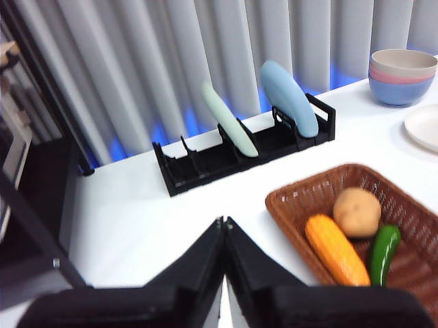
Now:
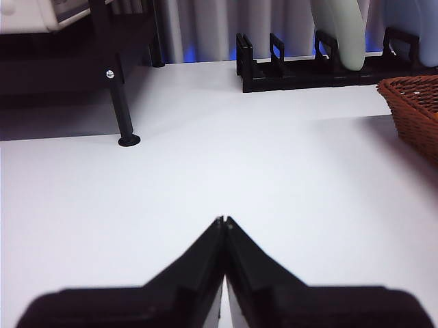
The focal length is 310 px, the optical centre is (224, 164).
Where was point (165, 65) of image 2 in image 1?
[95, 170]
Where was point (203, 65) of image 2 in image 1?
[129, 162]
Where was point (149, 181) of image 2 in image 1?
out of view
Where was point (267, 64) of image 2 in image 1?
[185, 158]
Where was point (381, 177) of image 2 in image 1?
hidden
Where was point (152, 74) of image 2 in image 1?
[84, 186]
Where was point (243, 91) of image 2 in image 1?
[169, 194]
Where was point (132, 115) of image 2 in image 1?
[78, 253]
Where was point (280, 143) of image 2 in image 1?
hidden
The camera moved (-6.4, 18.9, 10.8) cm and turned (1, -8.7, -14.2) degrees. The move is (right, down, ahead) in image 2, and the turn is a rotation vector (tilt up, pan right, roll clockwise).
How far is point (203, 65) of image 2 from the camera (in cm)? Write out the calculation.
Same point in image 1: (129, 162)
Lens distortion: small
Corrected for the turn = (129, 162) rotated by (-1, 8.7, 14.2) degrees = (181, 151)
Shift in y = 151 − 65 = 86 px
Pixels from centre = 151 − 164 = -13 px
Depth = (focal length × move down − pixels from centre × move ahead) ÷ shift = (310 × 18.9 − (-13) × 10.8) ÷ 86 = (5859 − (-140.4)) ÷ 86 = 5999.4 ÷ 86 = 69.8 cm
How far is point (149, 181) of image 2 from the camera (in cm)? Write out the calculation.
Same point in image 1: out of view, so can't triangulate
Depth by eye ≈ 33.7 cm
